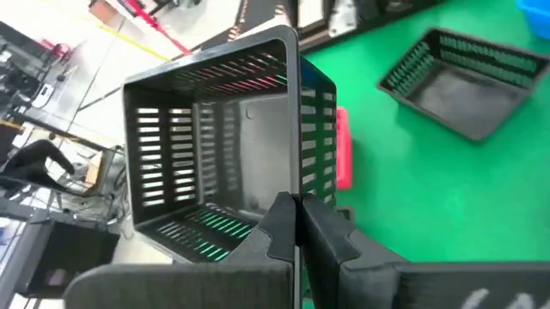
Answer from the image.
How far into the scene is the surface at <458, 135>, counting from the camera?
344 millimetres

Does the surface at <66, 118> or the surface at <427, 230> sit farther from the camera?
the surface at <66, 118>

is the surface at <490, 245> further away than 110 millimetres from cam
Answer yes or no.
yes

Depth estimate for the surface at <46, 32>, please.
4805 millimetres

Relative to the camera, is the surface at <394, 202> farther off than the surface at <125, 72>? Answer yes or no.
no

